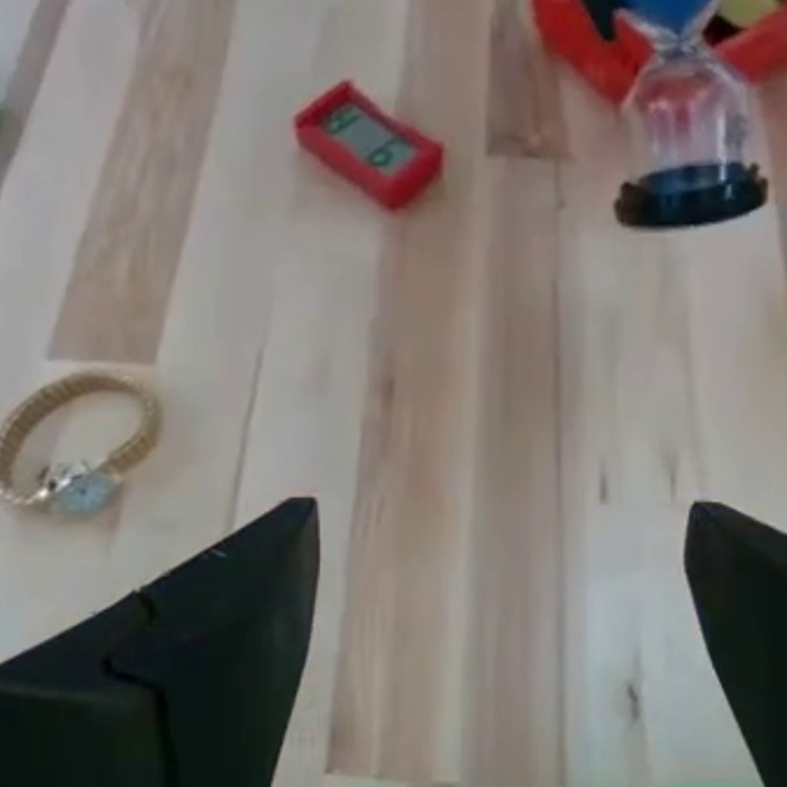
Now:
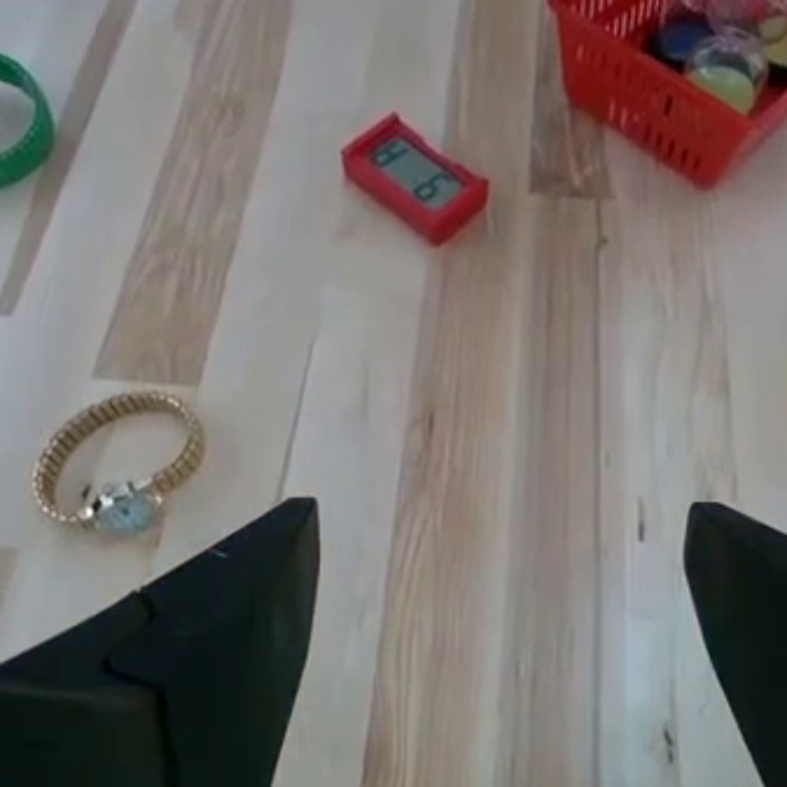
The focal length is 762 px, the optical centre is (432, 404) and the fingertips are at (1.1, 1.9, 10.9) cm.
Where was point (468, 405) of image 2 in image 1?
[427, 372]
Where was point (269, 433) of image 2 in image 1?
[226, 408]
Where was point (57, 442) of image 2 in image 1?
[11, 425]
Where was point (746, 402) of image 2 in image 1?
[708, 361]
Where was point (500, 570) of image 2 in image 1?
[463, 538]
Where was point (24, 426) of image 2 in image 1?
out of view
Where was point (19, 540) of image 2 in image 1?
out of view
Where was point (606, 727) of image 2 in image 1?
[570, 688]
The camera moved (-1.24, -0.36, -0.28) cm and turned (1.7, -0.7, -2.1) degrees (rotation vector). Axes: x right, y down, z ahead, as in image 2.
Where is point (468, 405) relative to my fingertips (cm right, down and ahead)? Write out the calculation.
Same point in image 1: (427, 372)
Lens distortion: small
Without the rotation = (427, 372) rotated by (-1.7, 0.7, 2.1) degrees = (437, 395)
Parallax in x = 437 - 468 = -31 px
Pixels from centre = 437 - 432 = 5 px
Depth = (focal length · move right - pixels from centre · move ahead) / parallax = (762 · (-1.24) - 5 · (-0.28)) / (-31) = (-944.88 - (-1.4)) / (-31) = -943.48 / (-31) = 30.4 cm
Right of the camera = (x - centre x) · depth / focal length = (468 - 432) · 30.4 / 762 = 1.4 cm
Down from the camera = (y - centre y) · depth / focal length = (405 - 404) · 30.4 / 762 = 0.0 cm
Offset = (right, down, depth) - fingertips = (1.4, 0.0, 30.4) - (1.1, 1.9, 10.9) = (0.3, -1.9, 19.5) cm
If I closed now, would that point be between the fingertips? no
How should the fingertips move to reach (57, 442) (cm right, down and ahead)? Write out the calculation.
Same point in image 1: (11, 425)
Lens distortion: small
Without the rotation = (11, 425) rotated by (-1.7, 0.7, 2.1) degrees = (22, 432)
Parallax in x = 22 - 57 = -35 px
Pixels from centre = 22 - 432 = -410 px
Depth = (focal length · move right - pixels from centre · move ahead) / parallax = (762 · (-1.24) - (-410) · (-0.28)) / (-35) = (-944.88 - 114.8) / (-35) = -1059.68 / (-35) = 30.3 cm
Right of the camera = (x - centre x) · depth / focal length = (57 - 432) · 30.3 / 762 = -14.9 cm
Down from the camera = (y - centre y) · depth / focal length = (442 - 404) · 30.3 / 762 = 1.5 cm
Offset = (right, down, depth) - fingertips = (-14.9, 1.5, 30.3) - (1.1, 1.9, 10.9) = (-16.0, -0.4, 19.4) cm
If I closed now, would that point be between the fingertips? no
